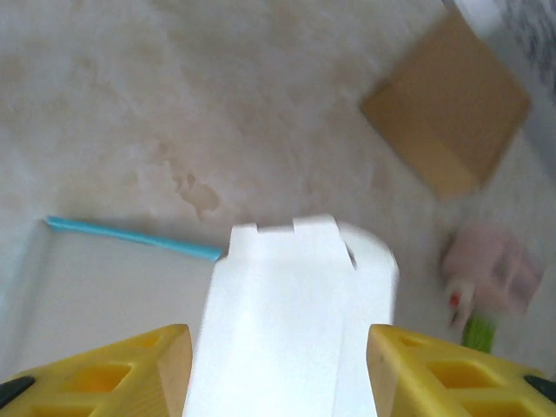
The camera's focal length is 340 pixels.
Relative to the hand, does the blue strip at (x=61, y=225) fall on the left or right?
Left

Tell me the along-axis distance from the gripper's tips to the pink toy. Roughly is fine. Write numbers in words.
Twenty centimetres

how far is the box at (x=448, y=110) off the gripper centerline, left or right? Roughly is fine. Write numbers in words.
Right: eighteen centimetres

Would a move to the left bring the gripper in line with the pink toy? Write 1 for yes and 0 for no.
0

